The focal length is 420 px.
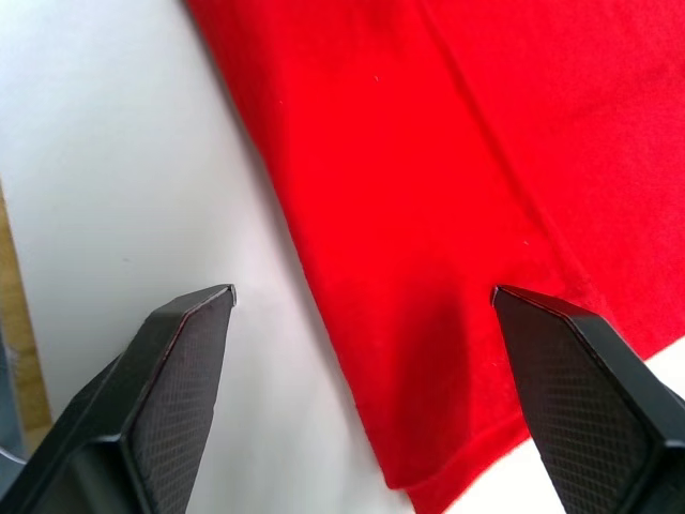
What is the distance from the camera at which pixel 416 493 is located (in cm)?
9.6

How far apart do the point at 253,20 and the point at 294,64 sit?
0.017m

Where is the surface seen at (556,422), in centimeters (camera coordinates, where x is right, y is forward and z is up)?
(3.8, 7.4, -3.0)

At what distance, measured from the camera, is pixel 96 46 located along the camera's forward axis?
0.114m

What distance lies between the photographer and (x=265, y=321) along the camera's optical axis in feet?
0.339

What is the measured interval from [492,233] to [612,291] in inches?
1.62

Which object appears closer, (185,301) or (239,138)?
(185,301)

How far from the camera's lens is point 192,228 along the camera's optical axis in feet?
0.350

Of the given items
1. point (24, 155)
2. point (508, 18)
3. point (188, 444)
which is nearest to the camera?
point (188, 444)

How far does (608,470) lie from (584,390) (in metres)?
0.011

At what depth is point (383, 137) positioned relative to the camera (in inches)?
4.73

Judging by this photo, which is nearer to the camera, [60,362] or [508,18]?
[60,362]

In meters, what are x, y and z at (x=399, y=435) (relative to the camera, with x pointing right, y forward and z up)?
(0.013, 0.097, -0.042)

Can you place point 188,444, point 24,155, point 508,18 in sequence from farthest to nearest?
point 508,18, point 24,155, point 188,444

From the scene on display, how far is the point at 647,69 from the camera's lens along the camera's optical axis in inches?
6.01

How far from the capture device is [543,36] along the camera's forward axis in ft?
0.476

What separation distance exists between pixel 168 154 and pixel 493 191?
0.299 feet

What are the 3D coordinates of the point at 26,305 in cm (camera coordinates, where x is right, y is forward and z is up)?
(-7.2, 9.4, -1.2)

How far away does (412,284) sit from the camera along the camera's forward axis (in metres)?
0.107

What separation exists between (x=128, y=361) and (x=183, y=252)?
0.044 m

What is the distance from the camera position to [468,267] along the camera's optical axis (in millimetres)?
112

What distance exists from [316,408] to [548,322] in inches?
2.20
